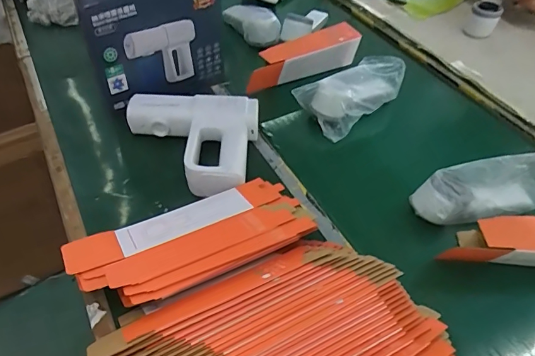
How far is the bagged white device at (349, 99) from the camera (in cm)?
75.2
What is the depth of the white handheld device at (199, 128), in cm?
66.4
